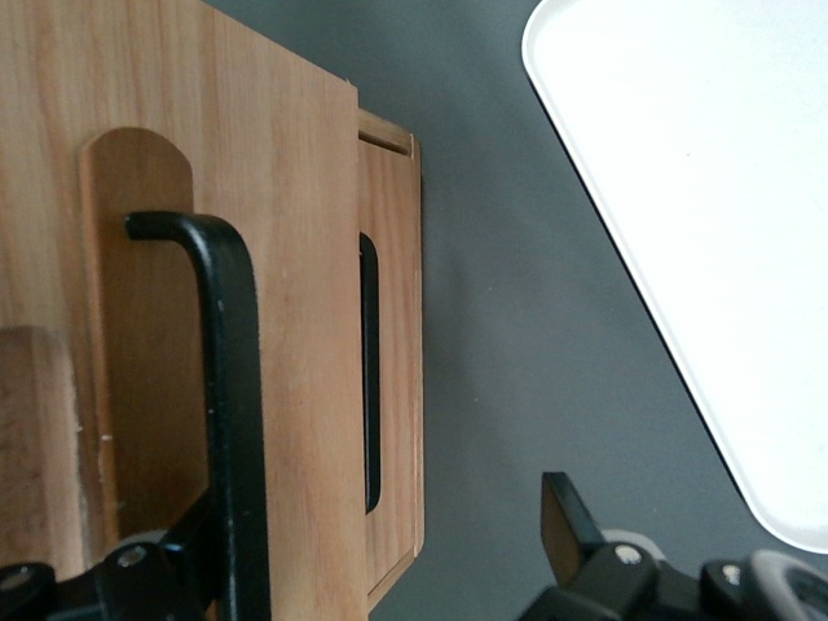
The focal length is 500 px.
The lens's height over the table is 35.9 centimetres.
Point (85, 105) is 27.9 centimetres above the table.
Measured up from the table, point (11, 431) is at 30.2 centimetres.
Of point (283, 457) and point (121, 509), point (121, 509) is higher.
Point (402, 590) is 0.0 centimetres above the table.
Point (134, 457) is 28.1 centimetres above the table.
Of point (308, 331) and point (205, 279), point (205, 279) is higher.
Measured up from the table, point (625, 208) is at 0.0 centimetres.
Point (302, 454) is 21.8 centimetres above the table.
